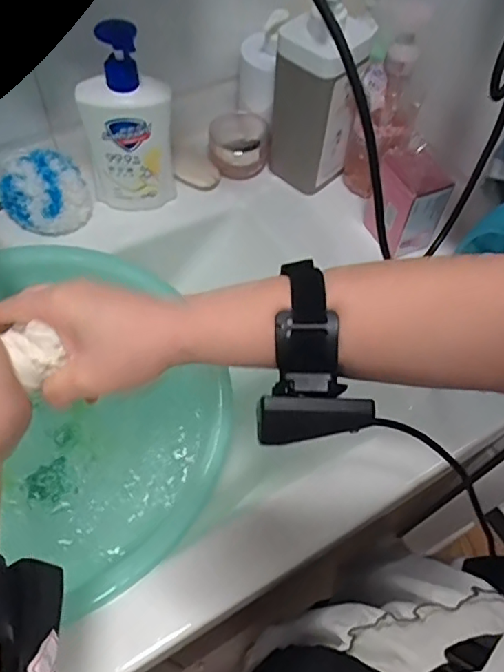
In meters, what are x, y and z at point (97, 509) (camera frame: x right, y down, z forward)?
(-0.135, 0.152, 0.473)

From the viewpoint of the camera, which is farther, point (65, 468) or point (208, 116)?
point (208, 116)

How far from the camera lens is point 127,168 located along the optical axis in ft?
1.849

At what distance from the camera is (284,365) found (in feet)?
1.061

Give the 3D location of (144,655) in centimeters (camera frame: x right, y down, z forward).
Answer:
(-7.8, 23.0, 38.9)

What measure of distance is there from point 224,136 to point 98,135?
0.655 ft

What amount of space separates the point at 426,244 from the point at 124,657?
0.476 metres

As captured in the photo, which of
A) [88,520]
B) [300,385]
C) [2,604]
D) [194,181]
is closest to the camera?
[2,604]

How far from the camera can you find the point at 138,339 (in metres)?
0.320

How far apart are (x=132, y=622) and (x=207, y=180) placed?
1.514 feet

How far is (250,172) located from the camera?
0.633 metres

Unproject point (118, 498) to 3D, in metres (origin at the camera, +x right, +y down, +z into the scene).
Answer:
(-0.120, 0.145, 0.482)

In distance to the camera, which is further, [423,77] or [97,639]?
[423,77]

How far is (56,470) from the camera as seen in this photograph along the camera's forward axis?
1.613 ft

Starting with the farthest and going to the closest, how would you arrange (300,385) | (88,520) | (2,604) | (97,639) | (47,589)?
(88,520) → (97,639) → (300,385) → (47,589) → (2,604)

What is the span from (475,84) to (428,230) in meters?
0.142

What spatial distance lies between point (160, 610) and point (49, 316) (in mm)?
238

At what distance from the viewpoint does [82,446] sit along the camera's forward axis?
0.515 m

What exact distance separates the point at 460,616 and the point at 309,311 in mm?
206

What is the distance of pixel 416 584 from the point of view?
390mm

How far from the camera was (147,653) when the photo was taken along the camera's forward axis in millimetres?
390

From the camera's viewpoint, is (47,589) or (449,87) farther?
(449,87)

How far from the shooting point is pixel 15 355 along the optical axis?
336 mm
